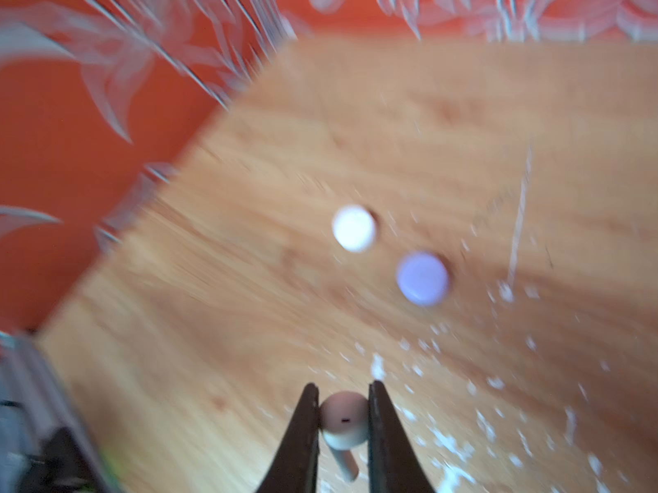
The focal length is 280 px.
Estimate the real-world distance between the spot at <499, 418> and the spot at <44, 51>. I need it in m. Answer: 0.690
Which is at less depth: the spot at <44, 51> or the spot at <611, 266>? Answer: spot at <611, 266>
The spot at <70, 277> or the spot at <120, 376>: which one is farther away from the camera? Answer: spot at <70, 277>
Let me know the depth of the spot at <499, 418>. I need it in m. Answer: 0.223
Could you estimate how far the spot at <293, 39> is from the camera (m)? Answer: 0.634
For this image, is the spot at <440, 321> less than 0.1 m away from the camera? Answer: No.
